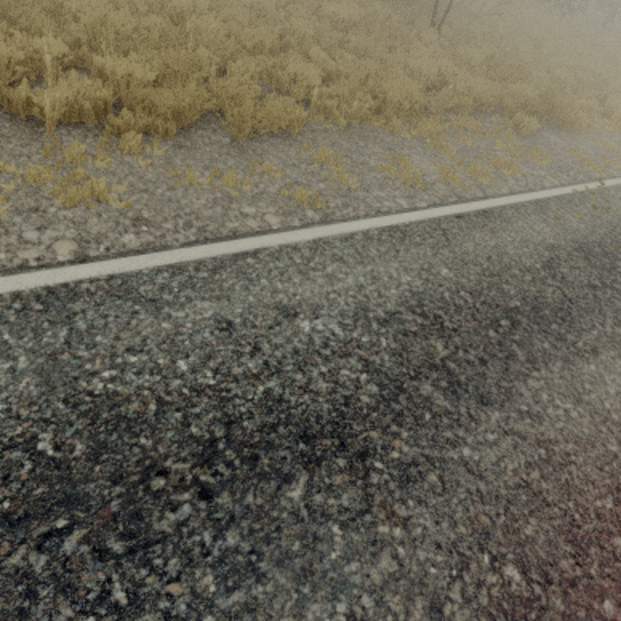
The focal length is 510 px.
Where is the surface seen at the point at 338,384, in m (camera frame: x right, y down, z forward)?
(0.20, 0.51, 3.81)

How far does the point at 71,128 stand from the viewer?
5205mm

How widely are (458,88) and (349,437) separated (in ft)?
29.6

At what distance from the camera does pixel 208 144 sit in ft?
19.2

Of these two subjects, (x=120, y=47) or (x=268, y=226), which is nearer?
(x=268, y=226)

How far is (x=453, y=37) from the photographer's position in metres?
12.9

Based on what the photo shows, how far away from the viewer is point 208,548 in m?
2.82

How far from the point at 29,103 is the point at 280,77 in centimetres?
384

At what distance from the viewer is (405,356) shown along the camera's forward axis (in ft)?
13.9

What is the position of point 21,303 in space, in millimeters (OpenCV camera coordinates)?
(-1919, -72, 3475)

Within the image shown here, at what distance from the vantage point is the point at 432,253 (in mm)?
5482

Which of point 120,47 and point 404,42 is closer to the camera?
point 120,47

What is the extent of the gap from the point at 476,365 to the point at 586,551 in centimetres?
144

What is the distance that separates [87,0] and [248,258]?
5207mm

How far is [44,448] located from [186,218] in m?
2.52

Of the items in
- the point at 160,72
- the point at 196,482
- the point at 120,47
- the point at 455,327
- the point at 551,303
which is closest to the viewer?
the point at 196,482

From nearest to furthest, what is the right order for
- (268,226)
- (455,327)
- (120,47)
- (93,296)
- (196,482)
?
(196,482) → (93,296) → (455,327) → (268,226) → (120,47)

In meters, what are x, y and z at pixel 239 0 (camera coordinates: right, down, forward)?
(-1.44, -6.22, 9.47)

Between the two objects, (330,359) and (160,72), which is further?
(160,72)

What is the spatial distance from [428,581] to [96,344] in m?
2.42

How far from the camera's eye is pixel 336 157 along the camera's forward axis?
6596 mm

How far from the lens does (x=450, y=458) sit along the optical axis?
3674mm

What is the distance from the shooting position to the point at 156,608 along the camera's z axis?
258 cm
